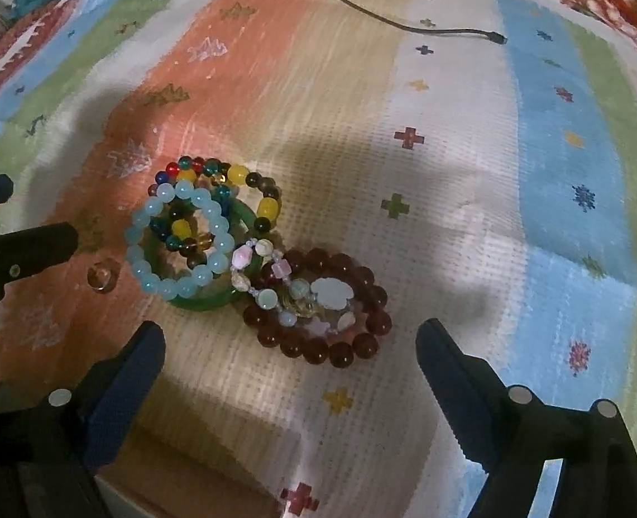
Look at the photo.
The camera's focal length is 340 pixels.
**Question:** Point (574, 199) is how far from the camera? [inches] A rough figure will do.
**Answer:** Close to 8 in.

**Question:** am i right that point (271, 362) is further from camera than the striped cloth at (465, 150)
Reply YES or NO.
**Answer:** NO

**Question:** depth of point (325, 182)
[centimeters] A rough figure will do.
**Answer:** Close to 20 cm.

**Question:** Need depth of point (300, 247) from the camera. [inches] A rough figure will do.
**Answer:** About 8 in.

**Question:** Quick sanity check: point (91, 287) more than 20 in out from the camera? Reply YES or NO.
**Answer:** NO

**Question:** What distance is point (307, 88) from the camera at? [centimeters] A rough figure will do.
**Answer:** Estimated at 23 cm.

